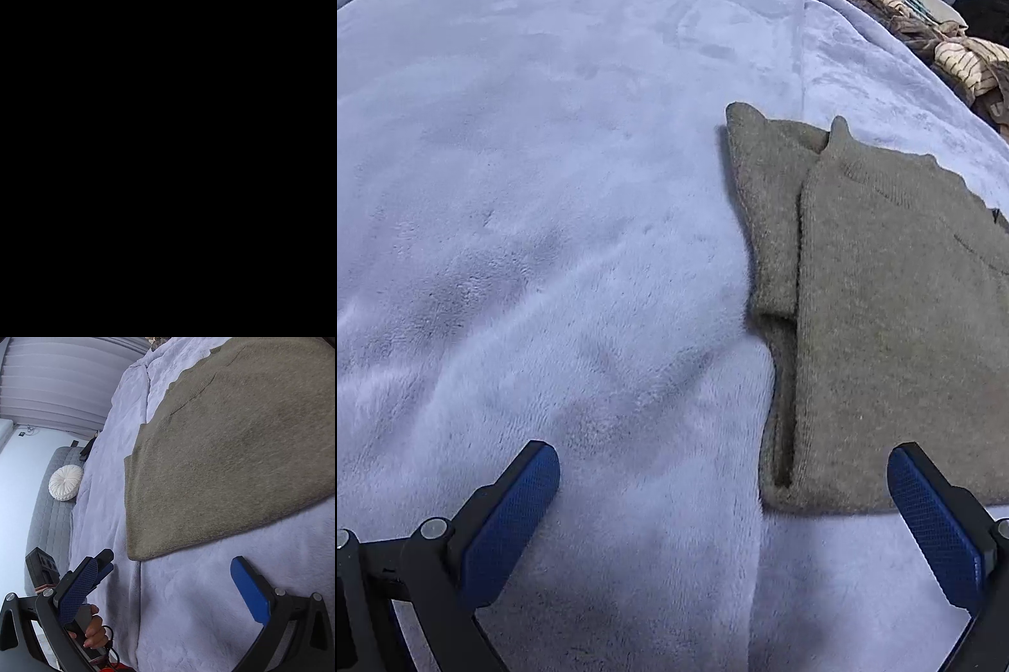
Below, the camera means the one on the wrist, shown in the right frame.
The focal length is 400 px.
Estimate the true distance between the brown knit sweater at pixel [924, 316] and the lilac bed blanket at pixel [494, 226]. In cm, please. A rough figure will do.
23 cm.
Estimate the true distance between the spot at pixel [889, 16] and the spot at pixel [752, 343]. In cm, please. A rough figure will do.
83 cm.
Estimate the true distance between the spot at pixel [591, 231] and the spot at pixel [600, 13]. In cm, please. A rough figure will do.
25 cm.
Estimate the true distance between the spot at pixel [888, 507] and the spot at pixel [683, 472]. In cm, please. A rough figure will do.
10 cm.
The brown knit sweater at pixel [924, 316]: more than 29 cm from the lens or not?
No.
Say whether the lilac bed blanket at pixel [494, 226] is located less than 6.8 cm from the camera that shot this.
No.
